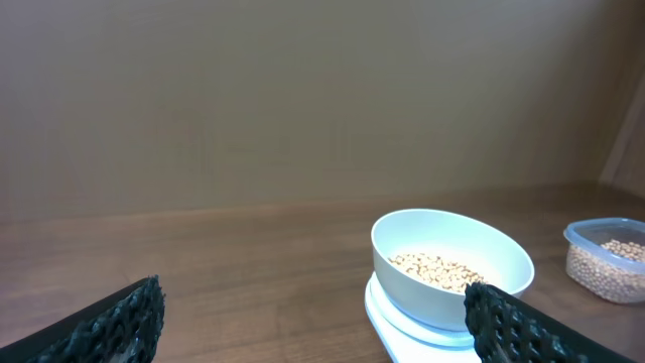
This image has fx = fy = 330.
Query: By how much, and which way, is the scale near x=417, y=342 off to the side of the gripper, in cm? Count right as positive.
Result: +9.6
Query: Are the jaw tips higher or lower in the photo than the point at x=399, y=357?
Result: Higher.
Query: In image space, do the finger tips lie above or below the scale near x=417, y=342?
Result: Above.
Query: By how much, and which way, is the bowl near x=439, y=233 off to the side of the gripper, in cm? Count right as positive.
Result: +15.4
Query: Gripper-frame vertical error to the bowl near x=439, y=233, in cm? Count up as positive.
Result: -17.8
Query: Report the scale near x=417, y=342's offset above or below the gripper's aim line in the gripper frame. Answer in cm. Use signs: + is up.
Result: -21.7
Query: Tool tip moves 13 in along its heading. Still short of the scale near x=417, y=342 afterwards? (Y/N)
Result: N.
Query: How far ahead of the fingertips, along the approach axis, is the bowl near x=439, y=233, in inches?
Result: 11.3
